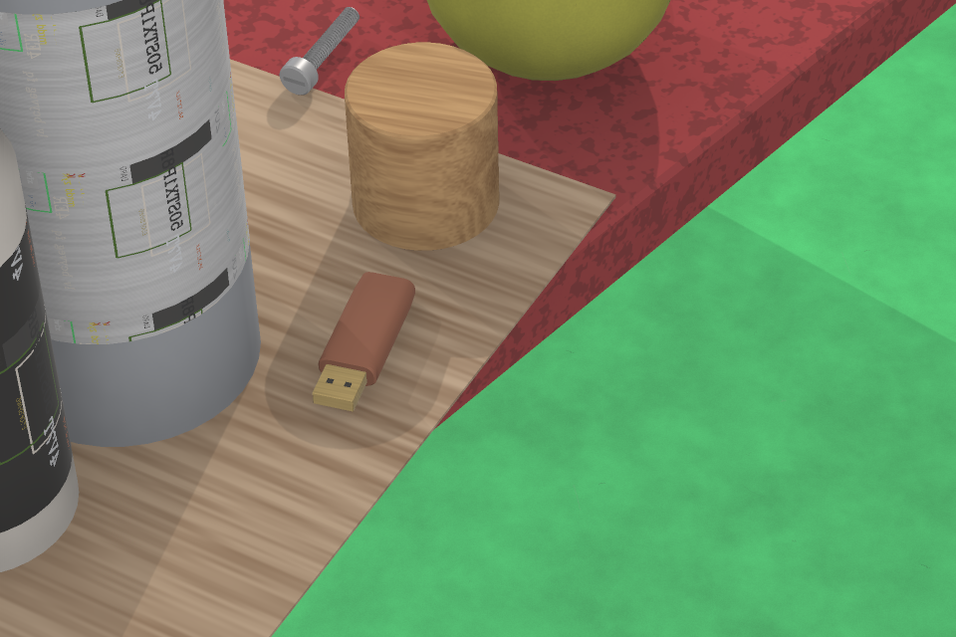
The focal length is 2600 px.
Operator: How much more depth does the cylinder at (422, 145) have than the spot at pixel (2, 171)?
Robot: I'd say 12.7 cm.
Operator: Camera distance of the plug at (362, 339)?
Robot: Its depth is about 73.7 cm.
Operator: Work out which of the spot at pixel (647, 445) and the spot at pixel (177, 482) is closer to the camera.
Robot: The spot at pixel (177, 482) is the nearer one.
Operator: Which of the bolt at (306, 67) or the spot at pixel (69, 508) is the shorter distance from the camera?
Robot: It looks like the spot at pixel (69, 508) is nearer.
Operator: Which lies at a shorter distance from the camera: the spot at pixel (11, 271) or the spot at pixel (903, 236)?
Robot: It's the spot at pixel (11, 271).
